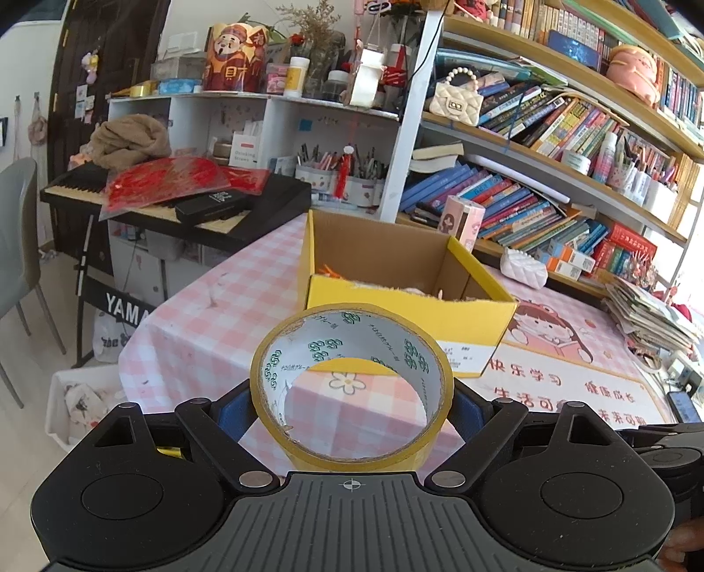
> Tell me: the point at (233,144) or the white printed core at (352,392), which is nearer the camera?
The white printed core at (352,392).
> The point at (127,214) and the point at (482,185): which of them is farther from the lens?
The point at (482,185).
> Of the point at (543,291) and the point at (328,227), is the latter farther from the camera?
No.
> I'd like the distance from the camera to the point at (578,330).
60.8 cm.
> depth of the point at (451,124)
68.1 cm.
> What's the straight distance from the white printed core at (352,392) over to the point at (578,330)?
56.9 cm.
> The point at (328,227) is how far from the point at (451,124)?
46.0 cm.
